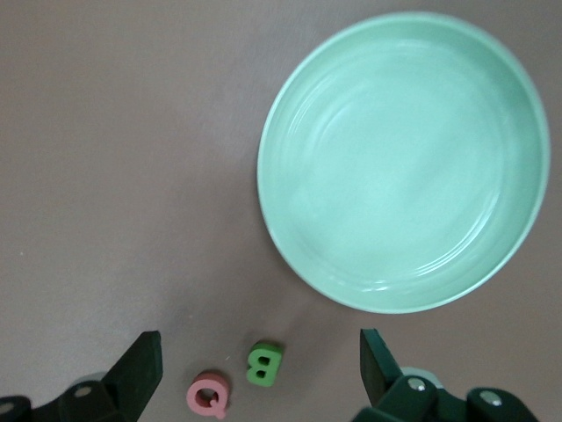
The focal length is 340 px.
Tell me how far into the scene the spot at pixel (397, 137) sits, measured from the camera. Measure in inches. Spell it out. ten inches
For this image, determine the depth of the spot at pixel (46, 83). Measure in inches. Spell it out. nine inches
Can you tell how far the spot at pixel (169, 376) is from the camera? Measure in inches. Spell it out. eleven inches
